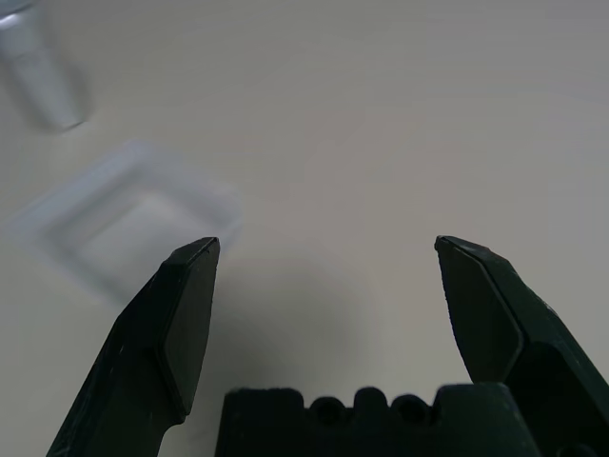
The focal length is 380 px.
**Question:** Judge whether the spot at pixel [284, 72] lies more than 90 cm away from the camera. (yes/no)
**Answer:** No.

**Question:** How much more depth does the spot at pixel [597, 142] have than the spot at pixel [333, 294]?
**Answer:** ~9.1 cm.

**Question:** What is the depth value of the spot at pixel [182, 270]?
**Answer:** ~9.6 cm.

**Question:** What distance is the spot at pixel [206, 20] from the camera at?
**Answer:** ~52.9 cm.

